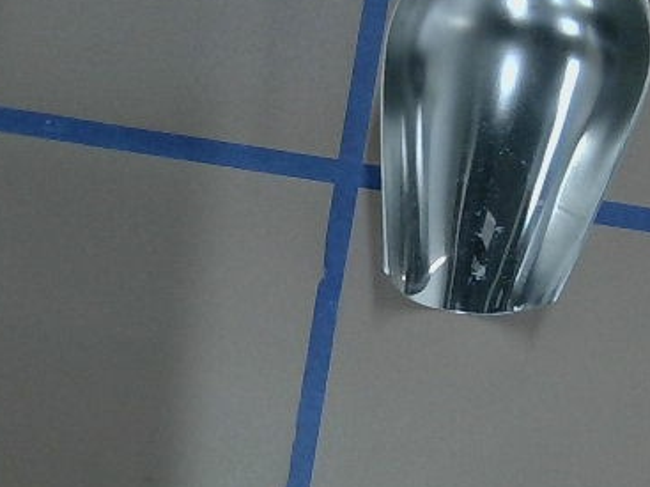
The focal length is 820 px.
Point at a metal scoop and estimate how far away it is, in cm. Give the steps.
Pixel: (516, 126)
Opposite edges: (381, 87), (647, 87)
Apparent size = 647 − 381 = 266 px
True size ≈ 9.4 cm
Distance from the camera = focal length × true size ÷ apparent size = 820 × 9.4 ÷ 266 = 29.0 cm
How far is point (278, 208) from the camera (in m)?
0.331
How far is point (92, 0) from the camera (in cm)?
32.5
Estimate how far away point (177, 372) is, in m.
0.335
